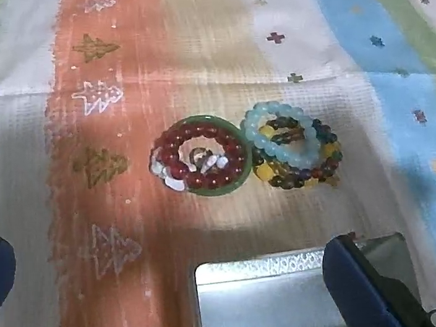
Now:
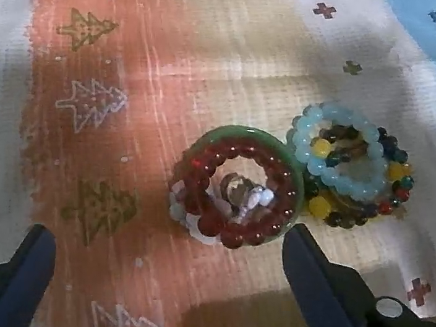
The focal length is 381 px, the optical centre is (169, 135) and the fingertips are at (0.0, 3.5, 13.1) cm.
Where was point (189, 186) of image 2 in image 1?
[166, 152]
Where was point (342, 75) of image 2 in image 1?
[287, 83]
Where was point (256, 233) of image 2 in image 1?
[213, 182]
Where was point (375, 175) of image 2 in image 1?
[310, 151]
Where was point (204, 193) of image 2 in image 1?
[177, 158]
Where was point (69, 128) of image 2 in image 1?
[81, 112]
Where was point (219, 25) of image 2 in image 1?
[192, 48]
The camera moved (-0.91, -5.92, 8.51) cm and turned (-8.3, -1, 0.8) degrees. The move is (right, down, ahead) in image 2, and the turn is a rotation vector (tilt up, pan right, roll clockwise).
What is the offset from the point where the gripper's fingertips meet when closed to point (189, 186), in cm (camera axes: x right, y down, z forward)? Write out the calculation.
In image 1: (166, 152)
Lens distortion: small
Without the rotation = (166, 152) rotated by (8.3, 1, -0.8) degrees = (173, 97)
Shift in y = 97 - 186 = -89 px
Pixels from centre = 97 - 135 = -38 px
Depth = (focal length * move down - pixels from centre * move ahead) / shift = (381 * (-5.92) - (-38) * 8.51) / (-89) = (-2255.52 - (-323.38)) / (-89) = -1932.14 / (-89) = 21.7 cm
Right of the camera = (x - centre x) * depth / focal length = (189 - 169) * 21.7 / 381 = 1.1 cm
Down from the camera = (y - centre y) * depth / focal length = (186 - 135) * 21.7 / 381 = 2.9 cm
From the fingertips = (right, down, depth) - fingertips = (1.1, 2.9, 21.7) - (0.0, 3.5, 13.1) = (1.1, -0.6, 8.6) cm
If I closed now, would that point be between the fingertips? no
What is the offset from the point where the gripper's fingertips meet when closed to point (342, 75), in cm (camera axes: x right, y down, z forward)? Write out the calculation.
In image 1: (287, 83)
Lens distortion: significant, but it mostly cancels in the depth
Without the rotation = (287, 83) rotated by (8.3, 1, -0.8) degrees = (297, 23)
Shift in y = 23 - 75 = -52 px
Pixels from centre = 23 - 135 = -112 px
Depth = (focal length * move down - pixels from centre * move ahead) / shift = (381 * (-5.92) - (-112) * 8.51) / (-52) = (-2255.52 - (-953.12)) / (-52) = -1302.4 / (-52) = 25.0 cm
Right of the camera ~ 12.4 cm
Down from the camera ~ -4.3 cm
From the fingertips = (right, down, depth) - fingertips = (12.4, -4.3, 25.0) - (0.0, 3.5, 13.1) = (12.4, -7.8, 11.9) cm
If I closed now, would that point be between the fingertips? no
